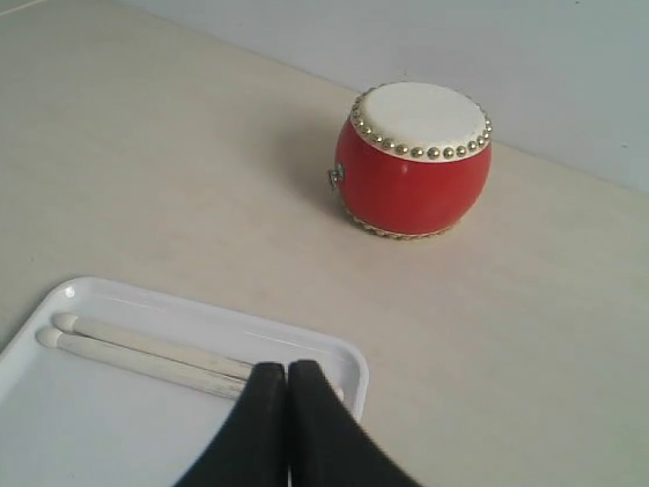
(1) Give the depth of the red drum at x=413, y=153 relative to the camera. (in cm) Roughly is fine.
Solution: 47 cm
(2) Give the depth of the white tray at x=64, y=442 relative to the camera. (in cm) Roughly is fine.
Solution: 39 cm
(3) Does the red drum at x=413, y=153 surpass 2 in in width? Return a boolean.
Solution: true
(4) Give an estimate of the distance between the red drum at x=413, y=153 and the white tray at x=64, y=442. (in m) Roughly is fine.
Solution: 0.34 m
